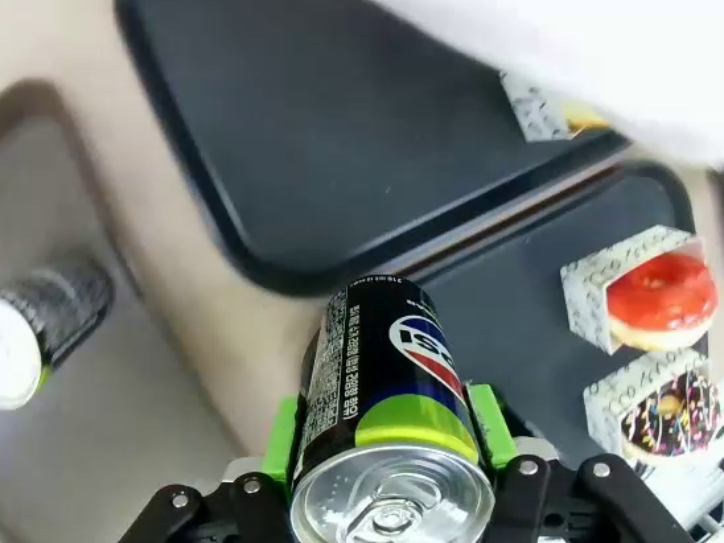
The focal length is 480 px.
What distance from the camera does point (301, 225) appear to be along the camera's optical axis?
0.971ft

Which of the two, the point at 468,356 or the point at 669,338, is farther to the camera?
the point at 468,356

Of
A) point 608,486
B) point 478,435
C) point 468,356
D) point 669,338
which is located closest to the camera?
point 608,486

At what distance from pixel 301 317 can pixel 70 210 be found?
0.169m

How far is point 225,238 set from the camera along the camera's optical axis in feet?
0.951

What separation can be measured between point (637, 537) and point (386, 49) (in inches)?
11.19

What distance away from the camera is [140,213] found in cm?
27.8

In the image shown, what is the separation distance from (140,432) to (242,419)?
77 mm

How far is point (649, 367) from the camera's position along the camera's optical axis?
353 mm

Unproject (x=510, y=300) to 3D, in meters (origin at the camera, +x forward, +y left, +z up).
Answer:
(0.332, -0.107, -0.021)

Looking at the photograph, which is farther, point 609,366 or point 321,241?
point 609,366

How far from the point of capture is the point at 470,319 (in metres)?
0.330

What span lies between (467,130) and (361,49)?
0.086 metres

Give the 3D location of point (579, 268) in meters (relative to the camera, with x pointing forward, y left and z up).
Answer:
(0.323, -0.157, 0.002)

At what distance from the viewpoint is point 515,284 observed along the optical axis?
33.0cm

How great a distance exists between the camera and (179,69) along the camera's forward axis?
26.1 centimetres

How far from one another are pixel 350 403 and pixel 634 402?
1.005 ft

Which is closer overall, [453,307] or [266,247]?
[266,247]

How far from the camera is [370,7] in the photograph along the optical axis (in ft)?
0.890

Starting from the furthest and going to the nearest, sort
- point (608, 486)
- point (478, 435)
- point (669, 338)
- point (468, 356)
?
1. point (468, 356)
2. point (669, 338)
3. point (478, 435)
4. point (608, 486)

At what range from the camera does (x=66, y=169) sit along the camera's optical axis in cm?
26.1

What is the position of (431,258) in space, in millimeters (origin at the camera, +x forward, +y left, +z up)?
(316, -46, 9)

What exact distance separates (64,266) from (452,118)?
10.43 inches
